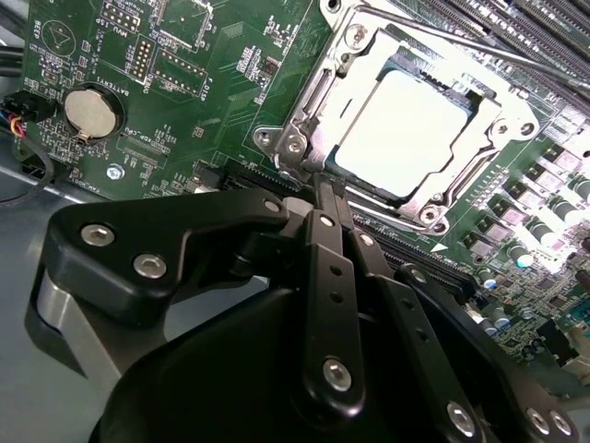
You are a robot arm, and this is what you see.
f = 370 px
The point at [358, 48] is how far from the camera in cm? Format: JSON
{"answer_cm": 13.0}
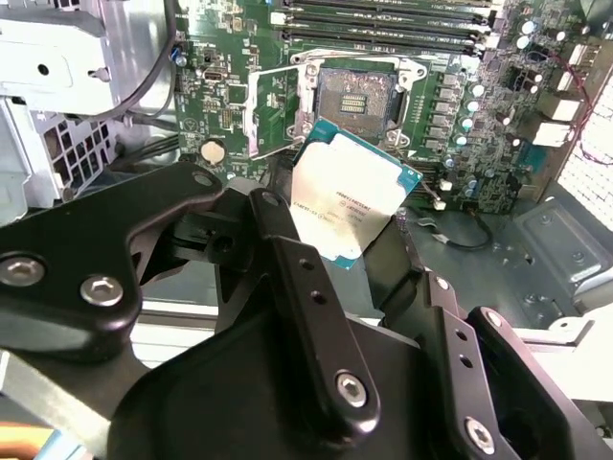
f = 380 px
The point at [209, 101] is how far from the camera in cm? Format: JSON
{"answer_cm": 30.3}
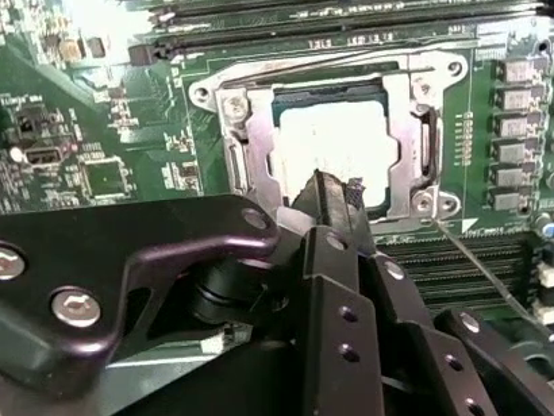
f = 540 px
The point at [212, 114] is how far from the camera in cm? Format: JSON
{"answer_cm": 20.7}
